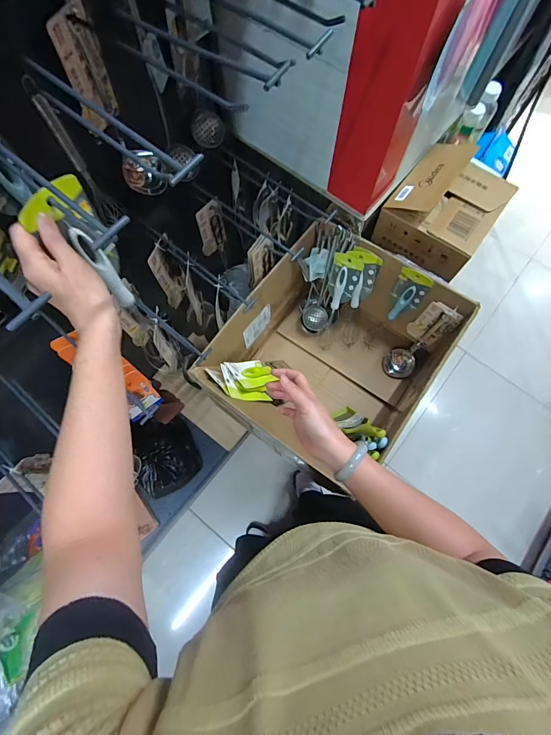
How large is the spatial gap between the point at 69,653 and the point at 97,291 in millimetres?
295

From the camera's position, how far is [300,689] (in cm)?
20.4

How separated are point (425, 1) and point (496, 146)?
79.6cm

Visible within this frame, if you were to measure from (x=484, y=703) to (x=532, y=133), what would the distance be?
289.0 cm

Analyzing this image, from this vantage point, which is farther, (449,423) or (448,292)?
(449,423)

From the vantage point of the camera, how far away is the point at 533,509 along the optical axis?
1.295m

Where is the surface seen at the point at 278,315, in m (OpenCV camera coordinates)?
(0.007, -0.143, 0.969)

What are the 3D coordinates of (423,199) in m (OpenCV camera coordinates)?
(0.312, -0.355, 0.746)

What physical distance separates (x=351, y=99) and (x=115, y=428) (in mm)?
618

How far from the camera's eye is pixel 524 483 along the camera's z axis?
132.0cm

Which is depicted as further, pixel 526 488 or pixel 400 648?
pixel 526 488

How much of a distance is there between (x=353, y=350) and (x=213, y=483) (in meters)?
0.761

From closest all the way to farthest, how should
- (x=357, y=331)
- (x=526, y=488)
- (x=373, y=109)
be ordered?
(x=373, y=109)
(x=357, y=331)
(x=526, y=488)

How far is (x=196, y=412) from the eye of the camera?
1240 mm

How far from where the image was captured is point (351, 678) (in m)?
0.205

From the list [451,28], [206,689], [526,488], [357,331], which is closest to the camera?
[206,689]

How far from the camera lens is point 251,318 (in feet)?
2.738

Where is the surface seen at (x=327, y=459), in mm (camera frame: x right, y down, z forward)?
(68, 119, 462)

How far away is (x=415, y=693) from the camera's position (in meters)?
0.191

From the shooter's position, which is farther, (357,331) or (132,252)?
(357,331)

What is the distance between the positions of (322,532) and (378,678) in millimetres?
225

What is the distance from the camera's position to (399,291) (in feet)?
2.720

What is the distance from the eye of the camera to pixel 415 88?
53.8 cm
